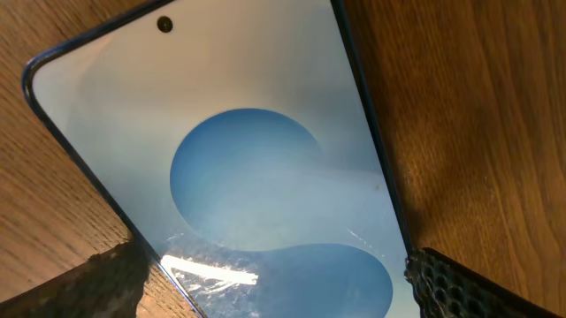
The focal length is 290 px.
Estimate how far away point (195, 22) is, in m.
0.07
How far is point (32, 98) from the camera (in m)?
0.08
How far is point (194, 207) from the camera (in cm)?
9.0
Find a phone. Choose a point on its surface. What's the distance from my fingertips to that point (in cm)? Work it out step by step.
Where the fingertips would meet: at (280, 261), depth ≈ 9.5 cm
Phone: at (201, 102), depth ≈ 7.8 cm
Ahead = object depth - fingertip depth = 7.8 - 9.5 = -1.7 cm
Right of the fingertips ≈ -2.1 cm
Down from the fingertips ≈ -4.9 cm
Total distance = sqrt(ahead^2 + right^2 + down^2) = sqrt((-1.7)^2 + (-2.1)^2 + (-4.9)^2) = 5.6 cm
